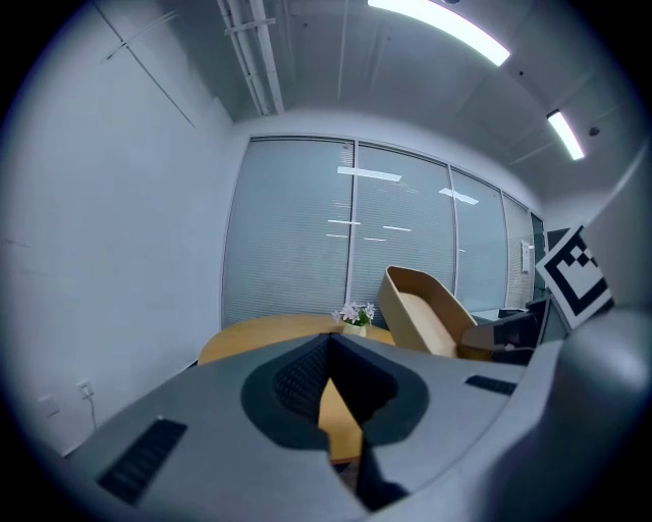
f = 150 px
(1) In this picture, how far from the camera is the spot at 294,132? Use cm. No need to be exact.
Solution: 119
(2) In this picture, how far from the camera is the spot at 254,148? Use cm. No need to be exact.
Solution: 119
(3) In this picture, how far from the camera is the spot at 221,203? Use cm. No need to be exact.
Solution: 112
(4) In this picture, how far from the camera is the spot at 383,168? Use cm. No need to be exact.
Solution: 126
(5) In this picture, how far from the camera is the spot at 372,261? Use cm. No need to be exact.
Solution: 122
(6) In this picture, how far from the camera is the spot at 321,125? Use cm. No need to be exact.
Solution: 122
